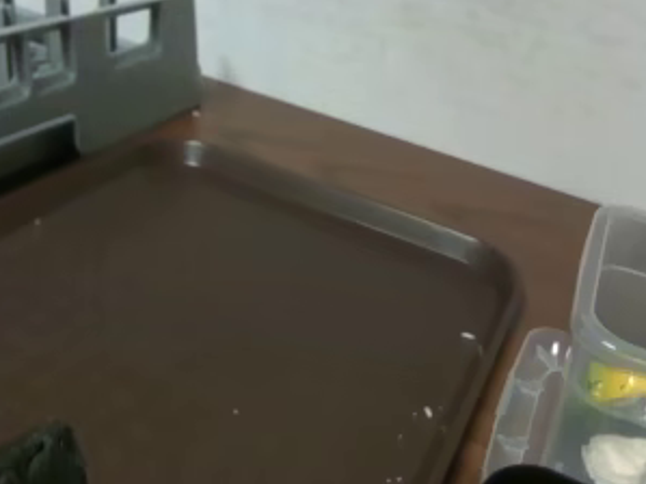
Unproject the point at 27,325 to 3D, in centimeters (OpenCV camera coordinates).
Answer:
(-14.3, 4.1, 36.7)

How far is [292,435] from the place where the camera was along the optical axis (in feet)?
1.06

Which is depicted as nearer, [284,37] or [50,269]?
[50,269]

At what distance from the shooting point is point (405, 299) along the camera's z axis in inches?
16.63

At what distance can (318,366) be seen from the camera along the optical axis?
1.193ft

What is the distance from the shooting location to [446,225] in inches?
18.84

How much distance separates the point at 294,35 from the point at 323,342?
1.171 feet

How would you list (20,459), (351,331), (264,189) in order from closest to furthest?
(20,459) < (351,331) < (264,189)

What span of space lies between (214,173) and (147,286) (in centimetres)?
14.3

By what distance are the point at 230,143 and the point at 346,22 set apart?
0.498 feet

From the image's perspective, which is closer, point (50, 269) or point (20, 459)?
point (20, 459)

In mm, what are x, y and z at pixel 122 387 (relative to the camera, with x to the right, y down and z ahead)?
(-91, 67, 338)

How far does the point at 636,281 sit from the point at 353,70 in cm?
36.1

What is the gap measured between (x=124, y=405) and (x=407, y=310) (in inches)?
6.51

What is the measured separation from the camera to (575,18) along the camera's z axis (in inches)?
20.73

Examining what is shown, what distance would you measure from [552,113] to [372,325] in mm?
278

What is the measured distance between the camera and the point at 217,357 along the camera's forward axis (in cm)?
36.2

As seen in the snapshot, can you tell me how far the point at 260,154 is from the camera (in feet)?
1.87

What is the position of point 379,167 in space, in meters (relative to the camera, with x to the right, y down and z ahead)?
(0.048, -0.062, 0.581)

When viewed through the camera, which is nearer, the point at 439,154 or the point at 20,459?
the point at 20,459

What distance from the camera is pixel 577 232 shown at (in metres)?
0.53

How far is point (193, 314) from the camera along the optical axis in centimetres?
38.8

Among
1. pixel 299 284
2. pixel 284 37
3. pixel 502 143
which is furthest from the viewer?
pixel 284 37
